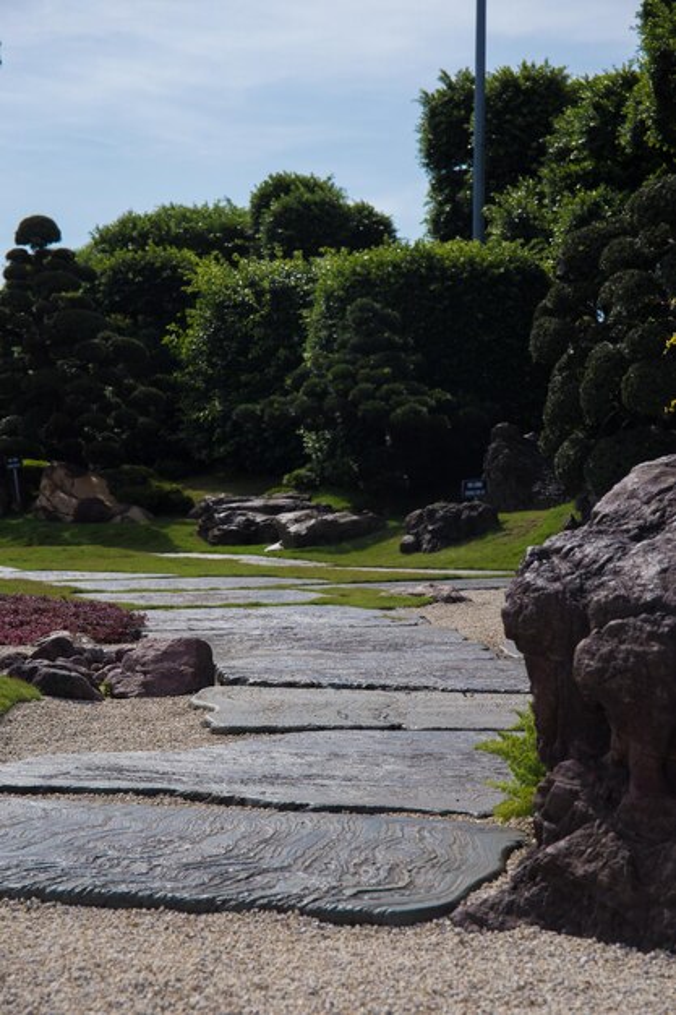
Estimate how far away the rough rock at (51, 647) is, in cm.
972.7
